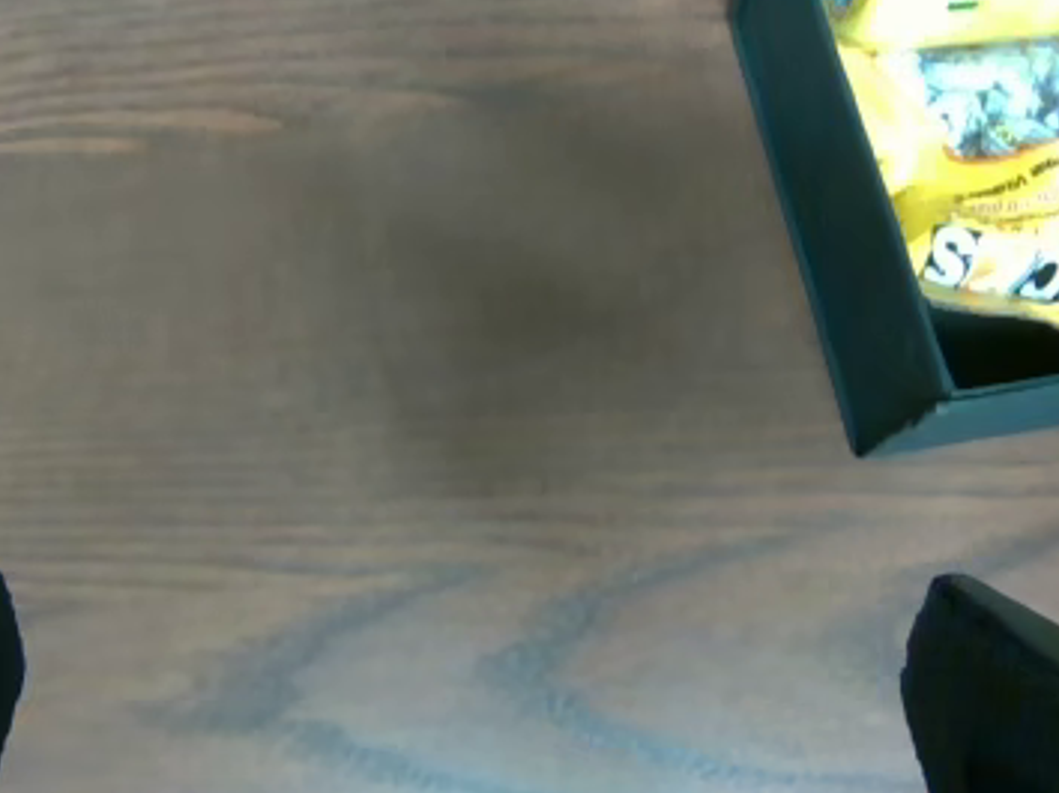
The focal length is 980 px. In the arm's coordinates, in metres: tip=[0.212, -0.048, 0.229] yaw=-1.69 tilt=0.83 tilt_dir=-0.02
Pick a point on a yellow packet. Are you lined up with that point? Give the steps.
Yellow packet: at (1033, 240)
Going straight down, the gripper lands at: (530, 650)
Gap right in the picture ≈ 0.164 m
Gap up in the picture ≈ 0.121 m
Picture right, in the arm's axes = (cos(yaw), sin(yaw)) = (cos(-1.69), sin(-1.69)) = (-0.119, -0.993)
Picture up, in the arm's axes = (-sin(yaw), cos(yaw)) = (0.993, -0.119)
Move = gap right × picture right + gap up × picture up = 0.164 × (-0.119, -0.993) + 0.121 × (0.993, -0.119) = (0.101, -0.177) m
New position = tip + move = (0.212, -0.048) + (0.101, -0.177) = (0.313, -0.225) m
Length of the move = √(0.101² + (-0.177)²) = 0.204 m
Lined up (within 0.02 m)? 0.204 ≥ 0.02, so no
